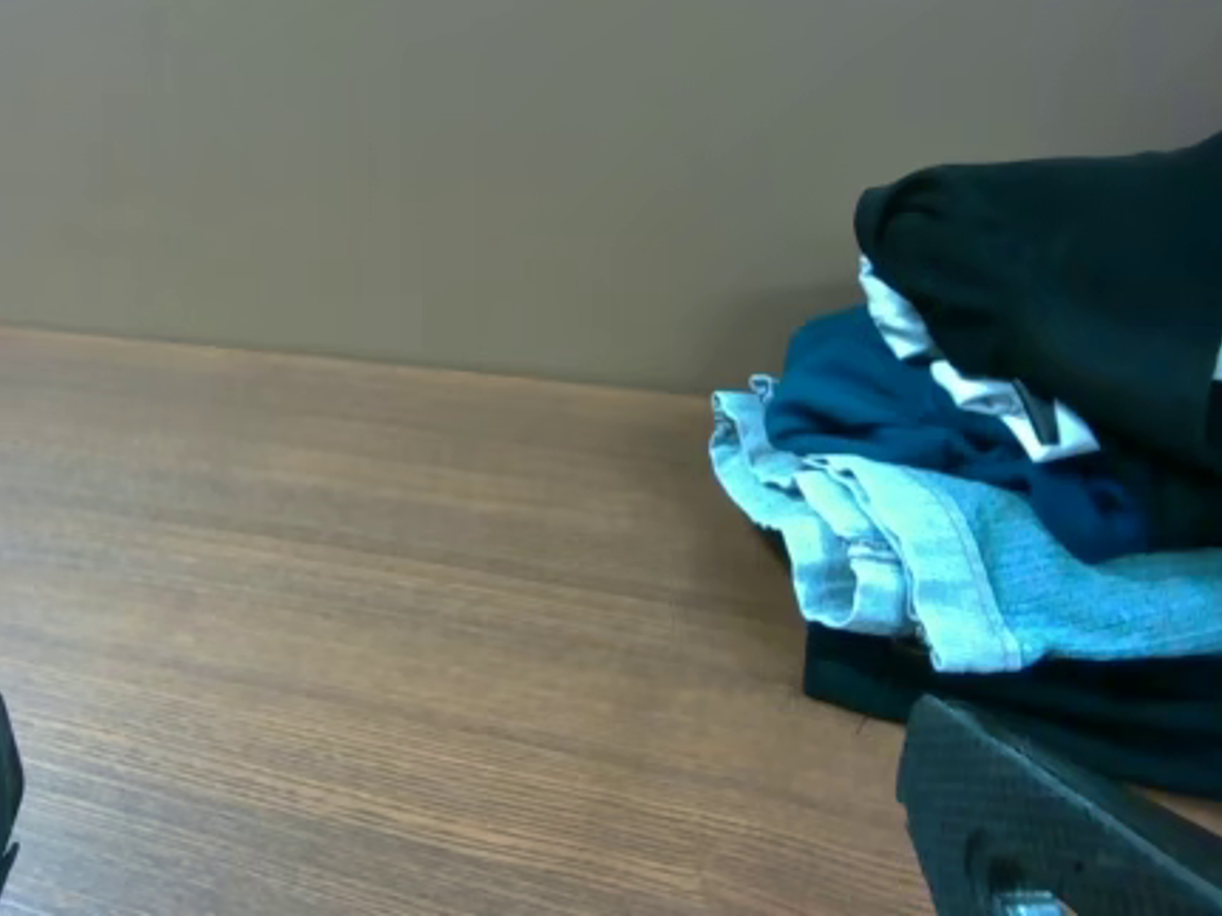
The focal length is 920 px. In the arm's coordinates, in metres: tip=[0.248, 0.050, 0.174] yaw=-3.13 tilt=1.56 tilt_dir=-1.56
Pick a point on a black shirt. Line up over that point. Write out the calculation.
Black shirt: pixel (1127, 253)
Going straight down, the gripper lands: below the picture
Gap right in the picture ≈ 0.251 m
Gap up in the picture ≈ 0.275 m
Picture right, in the arm's axes = (cos(yaw), sin(yaw)) = (cos(-3.13), sin(-3.13)) = (-1.000, -0.012)
Picture up, in the arm's axes = (-sin(yaw), cos(yaw)) = (0.012, -1.000)
Move = gap right · picture right + gap up · picture up = 0.251 · (-1.000, -0.012) + 0.275 · (0.012, -1.000) = (-0.248, -0.278) m
New position = tip + move = (0.248, 0.050) + (-0.248, -0.278) = (0.000, -0.228) m
Distance to move = √((-0.248)² + (-0.278)²) = 0.373 m
Lined up already (within 0.02 m)? 0.373 ≥ 0.02, so no
